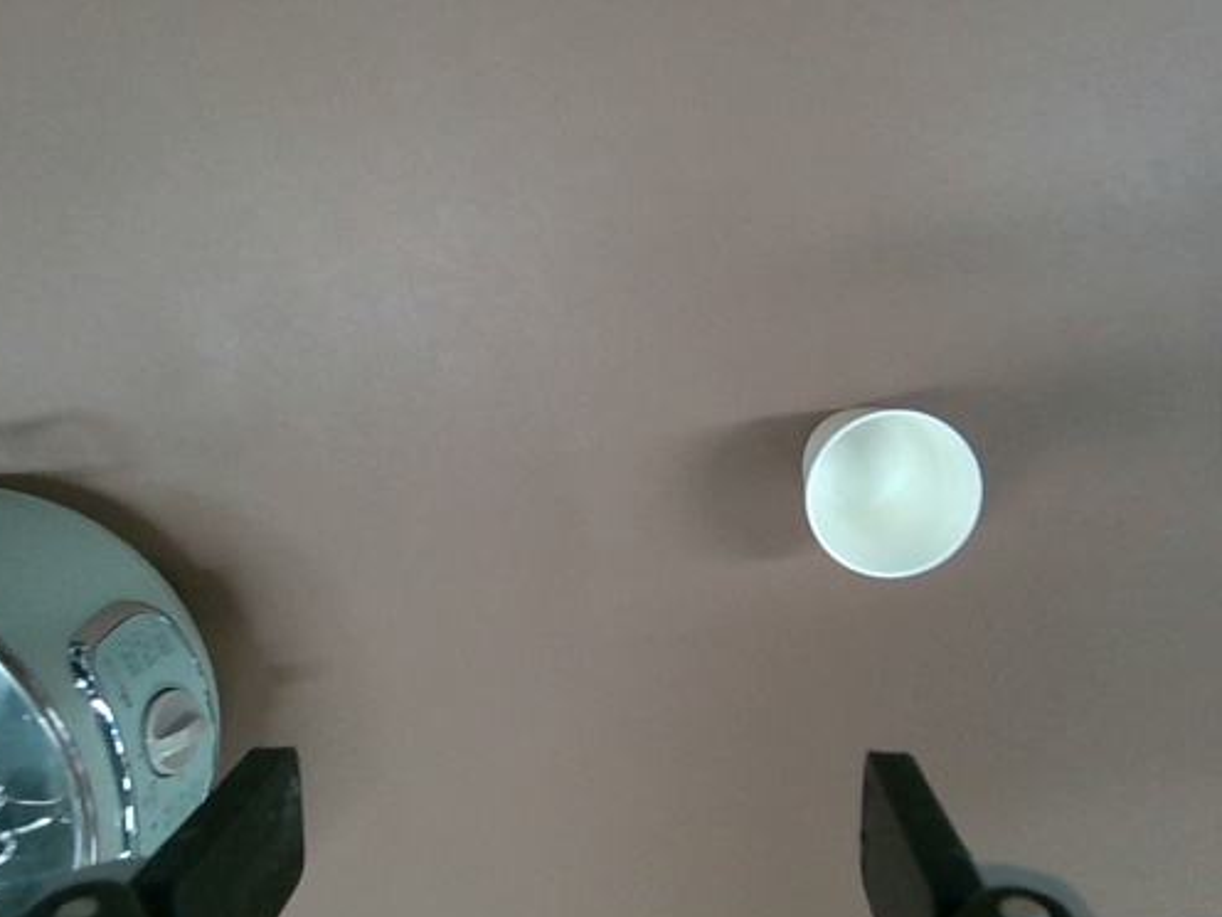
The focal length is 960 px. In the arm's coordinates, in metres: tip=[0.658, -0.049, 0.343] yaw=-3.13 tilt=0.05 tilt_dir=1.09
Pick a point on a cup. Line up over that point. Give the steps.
Cup: pixel (893, 479)
Where the gripper would land: (639, 469)
Offset right in the image ≈ 0.134 m
Offset up in the image ≈ -0.007 m
Image right, in the arm's axes = (cos(yaw), sin(yaw)) = (cos(-3.13), sin(-3.13)) = (-1.000, -0.012)
Image up, in the arm's axes = (-sin(yaw), cos(yaw)) = (0.012, -1.000)
Move = offset right × image right + offset up × image up = 0.134 × (-1.000, -0.012) + (-0.007) × (0.012, -1.000) = (-0.134, 0.005) m
New position = tip + move = (0.658, -0.049) + (-0.134, 0.005) = (0.524, -0.044) m
Length of the move = √((-0.134)² + 0.005²) = 0.134 m
Lined up before moving (within 0.02 m)? 0.134 ≥ 0.02, so no
